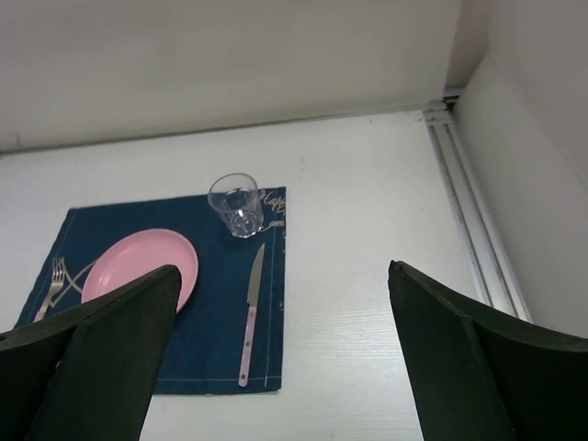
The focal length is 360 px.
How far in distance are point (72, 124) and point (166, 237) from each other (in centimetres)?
45.0

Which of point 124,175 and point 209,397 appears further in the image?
point 124,175

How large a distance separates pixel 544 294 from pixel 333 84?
0.55m

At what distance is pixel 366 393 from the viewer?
1.545 feet

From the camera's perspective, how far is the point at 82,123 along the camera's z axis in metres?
0.85

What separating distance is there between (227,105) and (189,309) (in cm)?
46.7

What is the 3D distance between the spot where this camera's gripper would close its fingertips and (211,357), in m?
0.43

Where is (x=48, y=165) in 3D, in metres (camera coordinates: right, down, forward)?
(-0.591, -0.137, 0.858)

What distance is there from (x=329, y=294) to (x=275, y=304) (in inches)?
3.35

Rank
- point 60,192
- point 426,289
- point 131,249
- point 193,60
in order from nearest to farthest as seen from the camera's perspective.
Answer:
point 426,289
point 131,249
point 193,60
point 60,192

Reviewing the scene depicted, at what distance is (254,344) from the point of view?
529 millimetres

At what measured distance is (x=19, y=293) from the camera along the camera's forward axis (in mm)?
648

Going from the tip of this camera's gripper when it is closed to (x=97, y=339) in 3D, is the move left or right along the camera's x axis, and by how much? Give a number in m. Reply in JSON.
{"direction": "left", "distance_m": 0.043}

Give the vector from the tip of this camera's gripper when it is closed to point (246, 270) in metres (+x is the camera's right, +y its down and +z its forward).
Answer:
(-0.076, 0.060, 0.456)

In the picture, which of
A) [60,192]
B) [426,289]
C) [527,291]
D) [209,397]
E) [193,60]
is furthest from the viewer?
[60,192]

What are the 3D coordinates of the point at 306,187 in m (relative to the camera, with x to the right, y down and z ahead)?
(0.020, -0.067, 0.695)

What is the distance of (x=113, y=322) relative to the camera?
0.313ft

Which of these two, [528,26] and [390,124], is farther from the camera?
[390,124]

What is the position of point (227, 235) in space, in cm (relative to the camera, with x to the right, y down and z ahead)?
(-12.3, 2.3, 65.3)

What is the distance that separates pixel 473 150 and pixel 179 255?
59.0 centimetres

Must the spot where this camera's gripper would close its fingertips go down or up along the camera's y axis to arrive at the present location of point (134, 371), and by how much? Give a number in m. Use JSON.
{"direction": "down", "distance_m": 0.025}

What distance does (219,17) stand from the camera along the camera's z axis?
66.4 centimetres

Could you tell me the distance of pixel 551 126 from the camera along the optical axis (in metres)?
0.51

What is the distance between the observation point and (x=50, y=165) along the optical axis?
856 mm

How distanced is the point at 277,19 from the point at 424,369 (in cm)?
70.2

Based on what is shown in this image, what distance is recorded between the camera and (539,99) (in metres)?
0.53

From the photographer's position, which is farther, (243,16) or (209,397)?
(243,16)
